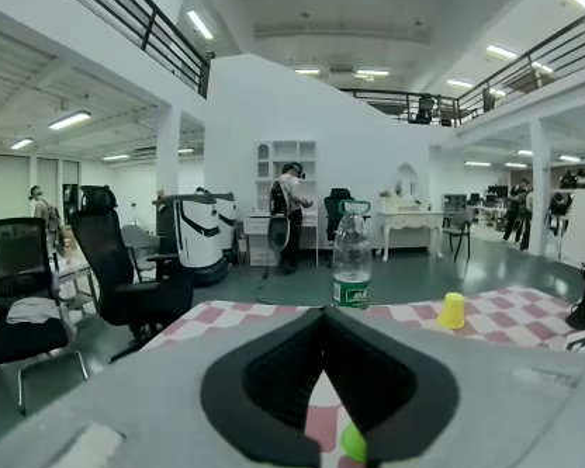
Q1. What distance separates the spot at column 161, row 152 from the camera? I need it in m. A rough figure will do.
A1. ~2.7 metres

Q2. Identify whichever of the spot at column 501, row 169 and the spot at column 227, row 281 lies farther from the camera.
A2. The spot at column 501, row 169

Q3. Let me know the depth of the spot at column 145, row 99. I need it in m. A rough figure will do.
A3. ~2.3 metres

Q4. Please estimate how far the spot at column 161, row 152 lies from the spot at column 227, row 281. I need it in m. A rough figure will do.
A4. ~2.0 metres

Q5. How much more distant from the viewpoint is the spot at column 381, row 35 than the spot at column 474, row 131? I need it in m. A rough figure will do.
A5. ~0.7 metres

Q6. depth from camera for the spot at column 428, row 107
I need it in m. A rough figure will do.
A6. ~4.2 metres

Q7. Between the spot at column 145, row 99 and the spot at column 428, row 107, what's the distance? I need it in m. A rough figure will do.
A7. ~6.0 metres

